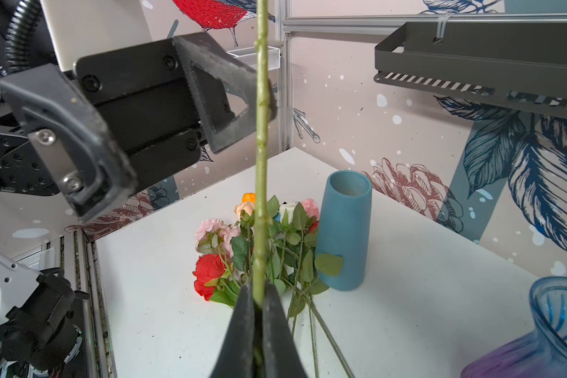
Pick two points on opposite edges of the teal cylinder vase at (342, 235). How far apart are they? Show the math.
True size ≈ 21.8 cm
Opposite edges: (337, 289), (350, 170)
Apparent size = √((350 - 337)² + (289 - 170)²) = 120 px
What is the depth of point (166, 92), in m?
0.143
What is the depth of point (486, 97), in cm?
35.1
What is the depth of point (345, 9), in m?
0.644
